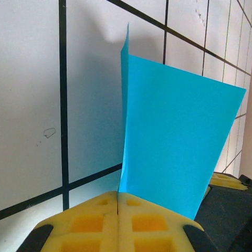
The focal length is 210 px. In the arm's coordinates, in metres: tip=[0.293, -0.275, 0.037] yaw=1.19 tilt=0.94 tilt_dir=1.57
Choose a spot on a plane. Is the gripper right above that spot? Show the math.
Plane: at (176, 141)
Spot straight below the gripper: (74, 186)
Gap right in the picture ≈ 0.033 m
Gap up in the picture ≈ 0.024 m
Picture right, in the arm's axes = (cos(yaw), sin(yaw)) = (cos(1.19), sin(1.19)) = (0.372, 0.928)
Picture up, in the arm's axes = (-sin(yaw), cos(yaw)) = (-0.928, 0.372)
Move = gap right * picture right + gap up * picture up = 0.033 * (0.372, 0.928) + 0.024 * (-0.928, 0.372) = (-0.010, 0.040) m
Goal = tip + move = (0.293, -0.275) + (-0.010, 0.040) = (0.283, -0.235) m
Length of the move = sqrt((-0.010)^2 + 0.040^2) = 0.041 m
Lined up (within 0.02 m)? 0.041 >= 0.02, so no
